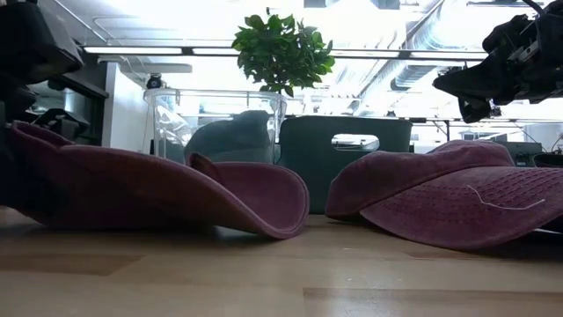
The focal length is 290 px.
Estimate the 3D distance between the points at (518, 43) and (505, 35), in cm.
2.1
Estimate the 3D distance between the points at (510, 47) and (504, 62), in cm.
4.7
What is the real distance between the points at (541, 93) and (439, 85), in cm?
12.7
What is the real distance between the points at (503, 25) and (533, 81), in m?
0.088
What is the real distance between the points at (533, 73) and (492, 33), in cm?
12.3
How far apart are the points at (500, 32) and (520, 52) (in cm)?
6.4
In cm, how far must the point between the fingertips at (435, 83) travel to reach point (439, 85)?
0.8
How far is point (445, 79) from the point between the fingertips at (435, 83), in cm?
1.3
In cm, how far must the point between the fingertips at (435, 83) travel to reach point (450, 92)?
2.6
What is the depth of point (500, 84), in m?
0.366
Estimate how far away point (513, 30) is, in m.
0.390
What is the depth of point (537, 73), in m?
0.329
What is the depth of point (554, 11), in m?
0.394
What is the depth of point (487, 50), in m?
0.437
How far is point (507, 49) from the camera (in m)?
0.403
